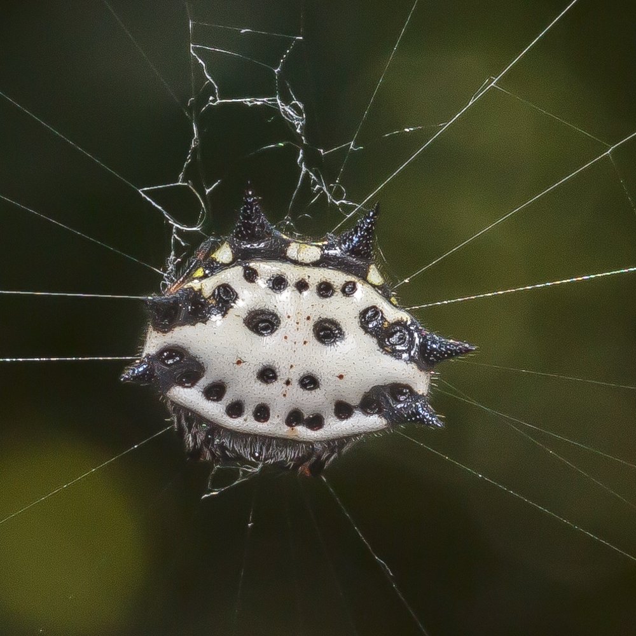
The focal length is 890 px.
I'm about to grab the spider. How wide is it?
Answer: 10 millimeters
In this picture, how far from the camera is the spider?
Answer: 27 millimeters
